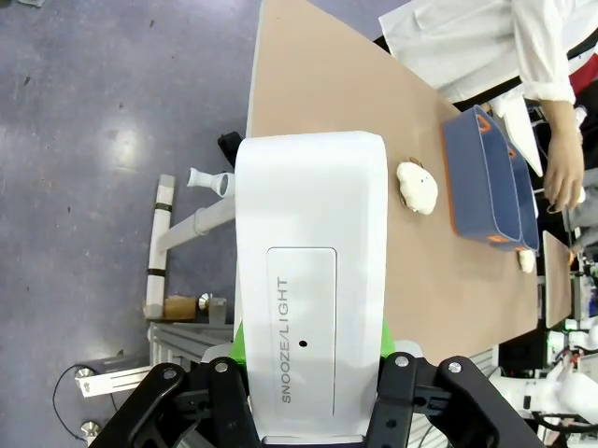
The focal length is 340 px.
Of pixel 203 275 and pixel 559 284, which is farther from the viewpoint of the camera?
pixel 559 284

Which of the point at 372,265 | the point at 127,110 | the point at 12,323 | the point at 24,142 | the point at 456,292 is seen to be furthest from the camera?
the point at 127,110

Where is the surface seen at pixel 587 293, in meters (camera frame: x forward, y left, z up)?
(2.473, -2.910, -0.649)

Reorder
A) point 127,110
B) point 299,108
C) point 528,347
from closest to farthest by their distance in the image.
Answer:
point 299,108, point 127,110, point 528,347

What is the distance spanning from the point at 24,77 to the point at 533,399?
2075 millimetres

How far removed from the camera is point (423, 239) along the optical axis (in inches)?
21.60

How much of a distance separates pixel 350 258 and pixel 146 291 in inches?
44.54

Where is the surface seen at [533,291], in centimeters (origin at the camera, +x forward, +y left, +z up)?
(99.7, -84.1, -22.4)

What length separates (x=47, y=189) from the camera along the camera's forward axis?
0.907 meters

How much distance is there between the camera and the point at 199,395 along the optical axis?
0.095 meters

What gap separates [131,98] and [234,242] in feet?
2.314

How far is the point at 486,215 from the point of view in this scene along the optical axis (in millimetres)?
557

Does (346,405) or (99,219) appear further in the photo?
(99,219)

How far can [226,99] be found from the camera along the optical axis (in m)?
1.399

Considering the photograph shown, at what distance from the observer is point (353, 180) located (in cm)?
9.2

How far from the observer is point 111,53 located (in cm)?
109.2

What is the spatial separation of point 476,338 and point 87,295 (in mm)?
1116

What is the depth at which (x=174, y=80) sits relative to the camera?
4.121 ft

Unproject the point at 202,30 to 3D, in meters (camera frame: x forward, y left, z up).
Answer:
(1.370, 0.455, 0.943)

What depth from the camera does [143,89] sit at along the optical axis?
1.167 metres

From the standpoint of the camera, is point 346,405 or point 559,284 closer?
point 346,405

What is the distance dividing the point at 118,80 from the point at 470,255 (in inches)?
52.08

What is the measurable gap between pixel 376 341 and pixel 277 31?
17.92 inches
